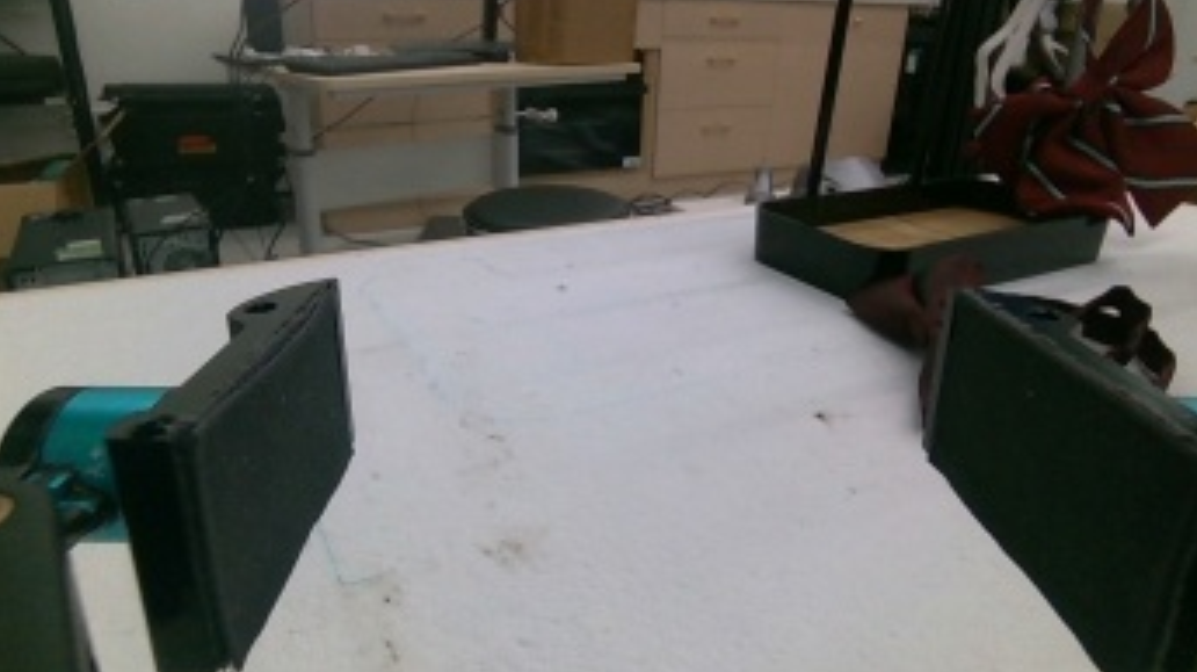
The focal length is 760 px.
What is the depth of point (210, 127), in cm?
232.3
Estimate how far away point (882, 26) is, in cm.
272.6
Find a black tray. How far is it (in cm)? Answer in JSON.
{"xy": [1021, 245], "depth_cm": 39.2}
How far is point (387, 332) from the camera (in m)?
0.33
